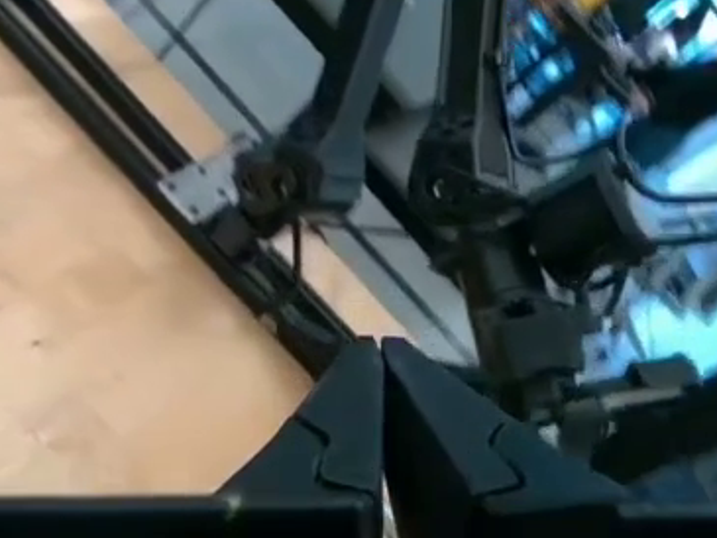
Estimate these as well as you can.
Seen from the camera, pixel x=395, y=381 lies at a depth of 8.8 cm.
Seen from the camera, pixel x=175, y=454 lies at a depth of 47.1 cm.
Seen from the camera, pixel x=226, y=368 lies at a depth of 55.5 cm.
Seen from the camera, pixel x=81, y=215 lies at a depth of 53.5 cm.
